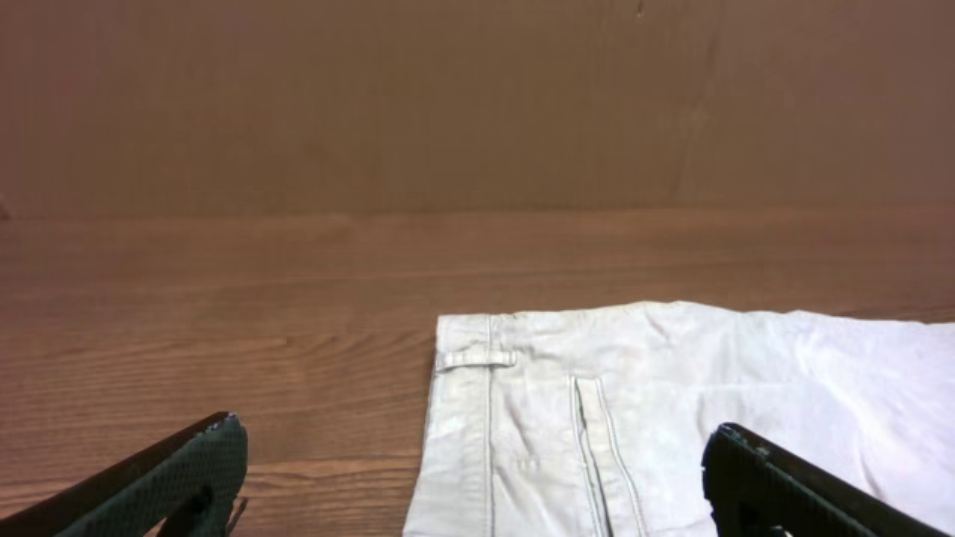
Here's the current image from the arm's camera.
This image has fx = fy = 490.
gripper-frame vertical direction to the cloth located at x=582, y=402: down
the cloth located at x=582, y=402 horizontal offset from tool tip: right: 2.7 inches
